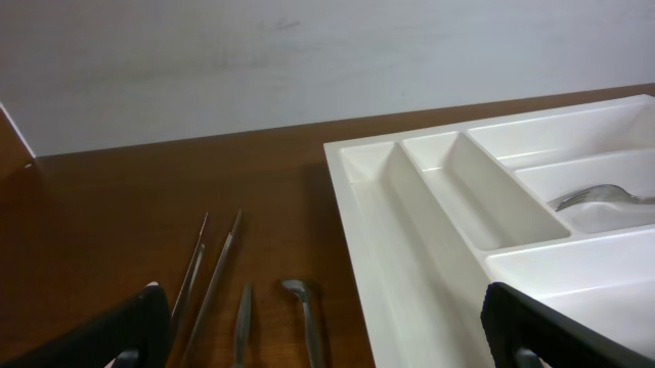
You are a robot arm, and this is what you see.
Which side of the tray located at (x=571, y=265) do I nudge, left or right, so it ends up closer to the middle of the image? Answer in JSON.
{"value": "right"}
Which way should I slide the picture under the crop box to centre the tray located at (x=571, y=265), left or right? Answer in JSON.
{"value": "left"}
